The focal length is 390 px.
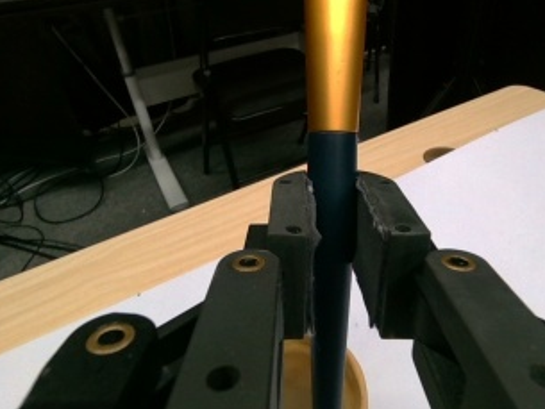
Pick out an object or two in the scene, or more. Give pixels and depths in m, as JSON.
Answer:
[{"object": "utensil", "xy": [335, 72], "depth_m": 0.086}]

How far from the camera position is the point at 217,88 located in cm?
110.0

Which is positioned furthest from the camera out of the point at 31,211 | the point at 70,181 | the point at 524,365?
the point at 70,181

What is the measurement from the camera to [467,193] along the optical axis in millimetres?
339

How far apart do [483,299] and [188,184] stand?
1519mm

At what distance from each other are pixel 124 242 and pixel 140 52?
125.4 cm

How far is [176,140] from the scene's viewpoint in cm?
181.5

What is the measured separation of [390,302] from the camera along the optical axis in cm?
7.9

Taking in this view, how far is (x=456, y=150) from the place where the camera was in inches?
15.39

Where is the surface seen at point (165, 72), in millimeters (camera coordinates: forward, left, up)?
(1450, 386, 482)

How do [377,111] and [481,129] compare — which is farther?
[377,111]

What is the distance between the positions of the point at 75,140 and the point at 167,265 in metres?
1.555

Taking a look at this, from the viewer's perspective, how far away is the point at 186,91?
154.5cm

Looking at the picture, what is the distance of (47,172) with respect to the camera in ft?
5.606

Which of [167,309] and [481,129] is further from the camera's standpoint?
[481,129]

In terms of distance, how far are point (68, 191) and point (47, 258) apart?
1.246 feet

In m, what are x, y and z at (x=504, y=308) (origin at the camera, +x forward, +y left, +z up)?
(0.059, -0.037, -0.017)

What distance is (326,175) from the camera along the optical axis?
0.307 ft
